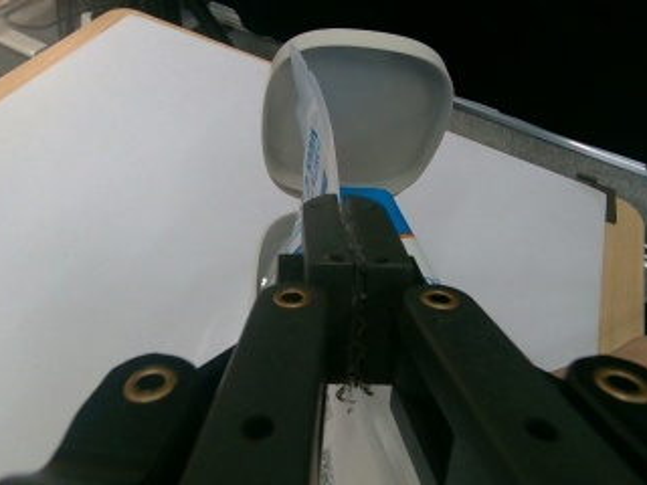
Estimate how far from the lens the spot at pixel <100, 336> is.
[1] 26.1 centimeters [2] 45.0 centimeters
1

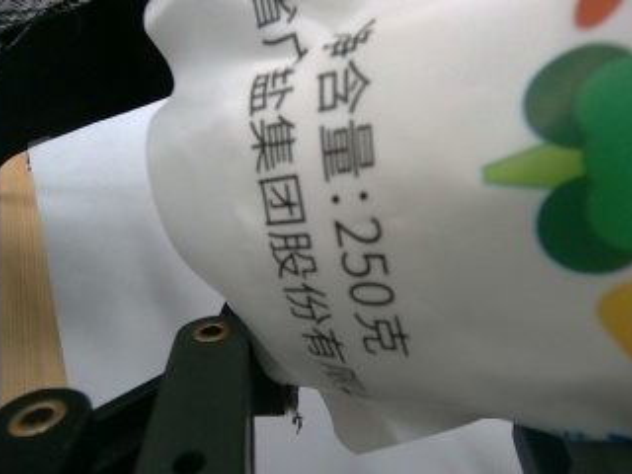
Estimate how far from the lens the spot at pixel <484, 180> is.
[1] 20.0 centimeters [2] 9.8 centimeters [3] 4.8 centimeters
3

